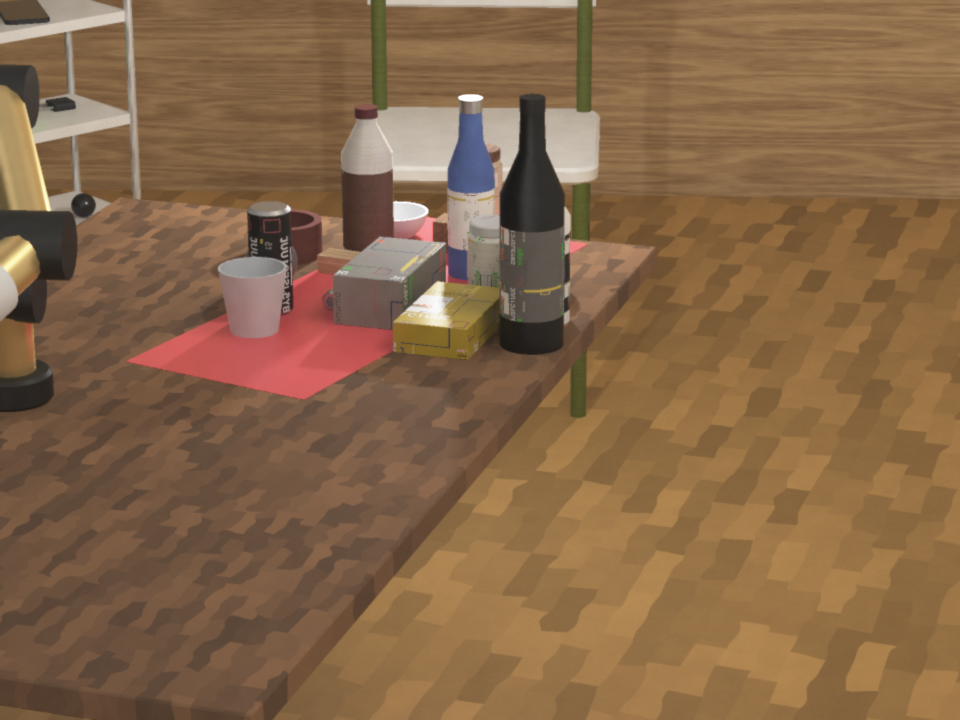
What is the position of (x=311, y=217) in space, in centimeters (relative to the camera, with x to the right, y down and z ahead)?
(-22.2, -18.7, 342.4)

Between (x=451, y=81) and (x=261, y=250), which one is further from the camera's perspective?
(x=451, y=81)

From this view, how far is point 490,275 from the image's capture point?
3211 mm

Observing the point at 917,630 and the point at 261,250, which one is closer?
the point at 261,250

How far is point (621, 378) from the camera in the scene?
4.82 m

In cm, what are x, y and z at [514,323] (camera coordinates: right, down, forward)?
(4.0, -4.3, 304.8)

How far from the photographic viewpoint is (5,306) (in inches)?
98.04

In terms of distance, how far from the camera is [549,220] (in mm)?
3004

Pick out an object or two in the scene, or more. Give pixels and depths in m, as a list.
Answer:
- box [386,281]: 3.117 m

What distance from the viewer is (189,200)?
5921 millimetres

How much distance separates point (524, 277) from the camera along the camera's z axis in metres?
3.02

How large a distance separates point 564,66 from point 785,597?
2.20 metres

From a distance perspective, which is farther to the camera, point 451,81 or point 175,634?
point 451,81

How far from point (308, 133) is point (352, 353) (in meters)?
2.93

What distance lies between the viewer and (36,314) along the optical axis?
2.87 meters

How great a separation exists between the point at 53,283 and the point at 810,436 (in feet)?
5.50

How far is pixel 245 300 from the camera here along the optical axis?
308.7cm

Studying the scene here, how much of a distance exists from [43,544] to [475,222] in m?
0.86
